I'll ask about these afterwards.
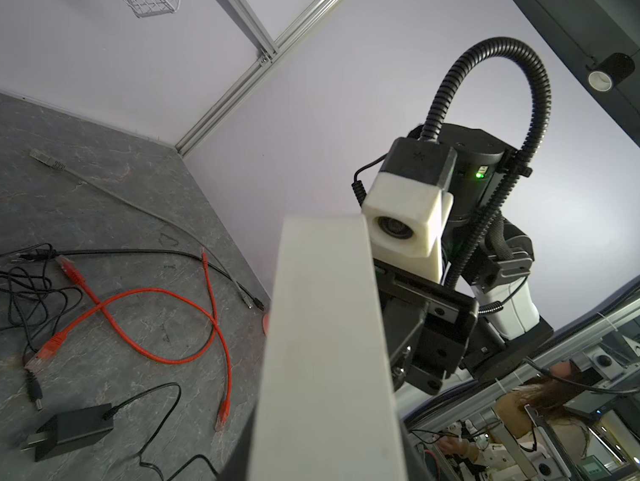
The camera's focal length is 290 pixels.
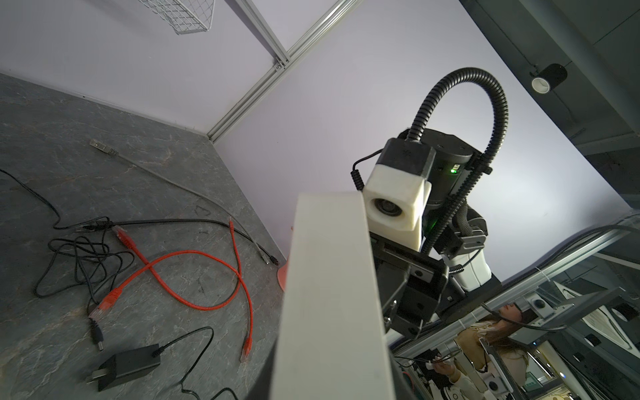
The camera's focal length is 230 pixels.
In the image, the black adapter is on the left.
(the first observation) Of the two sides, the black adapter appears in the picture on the left.
